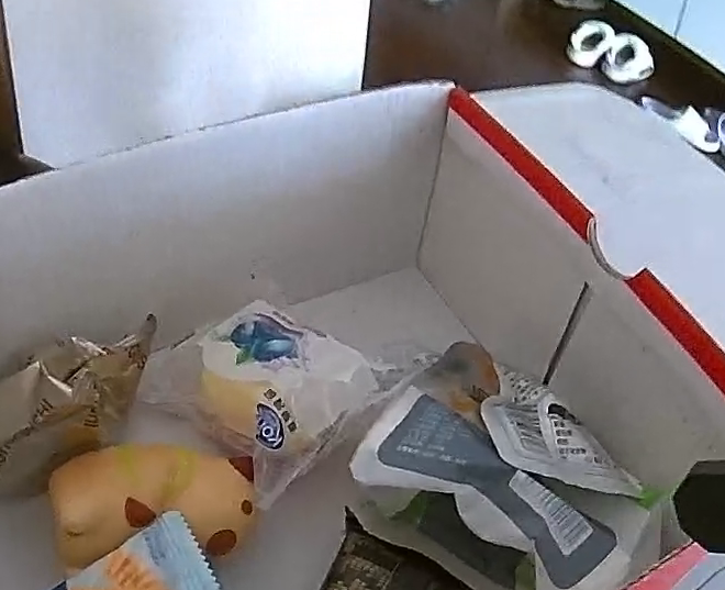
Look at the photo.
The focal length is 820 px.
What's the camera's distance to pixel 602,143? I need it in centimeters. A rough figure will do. 54 centimeters.
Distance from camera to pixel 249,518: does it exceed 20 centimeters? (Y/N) Y.
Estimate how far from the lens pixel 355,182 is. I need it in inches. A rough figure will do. 14 inches.
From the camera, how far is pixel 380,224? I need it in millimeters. 380 millimeters.
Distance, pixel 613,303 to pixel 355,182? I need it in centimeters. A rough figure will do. 12 centimeters.
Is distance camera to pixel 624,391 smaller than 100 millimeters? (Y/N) N.
